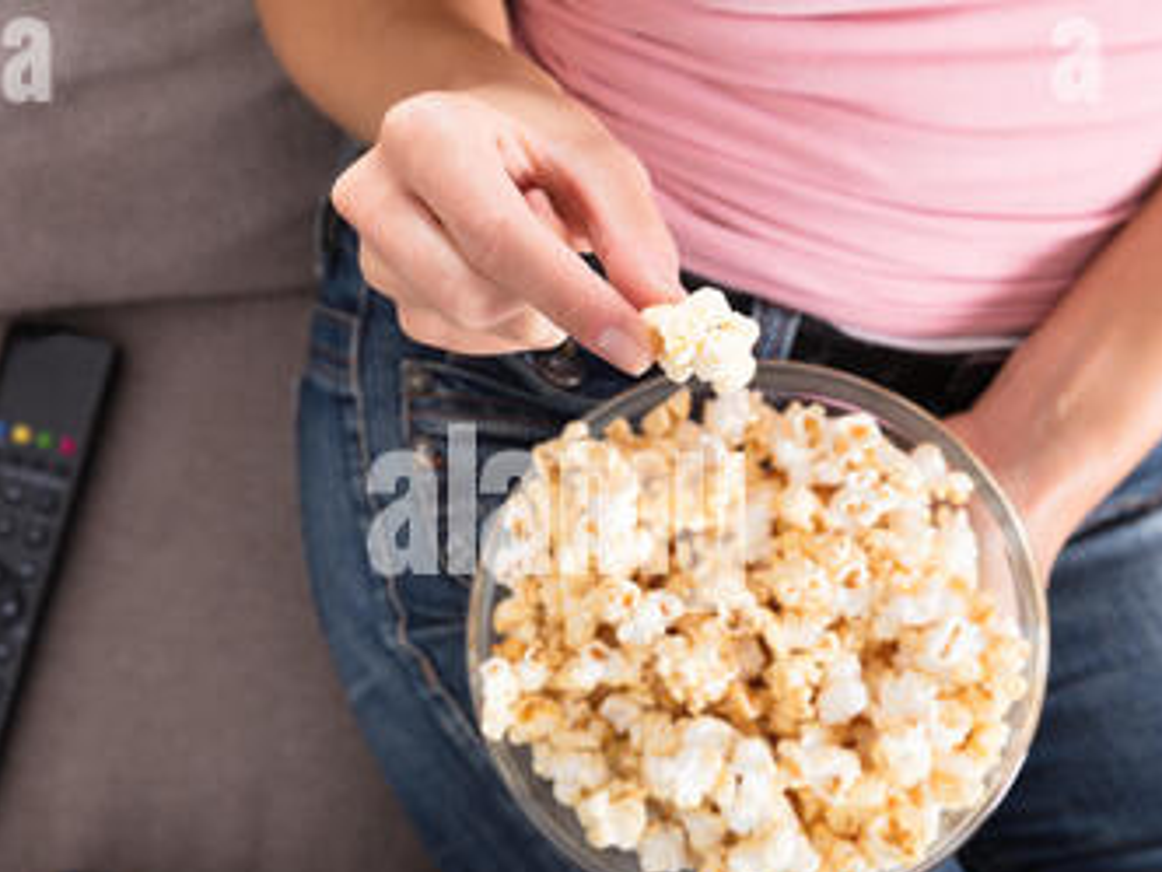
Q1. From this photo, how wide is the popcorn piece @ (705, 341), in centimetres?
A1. About 3.5 cm

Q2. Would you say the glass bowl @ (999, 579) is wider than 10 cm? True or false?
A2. True

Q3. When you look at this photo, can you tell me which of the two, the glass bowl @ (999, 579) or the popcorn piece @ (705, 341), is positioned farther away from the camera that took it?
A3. The glass bowl

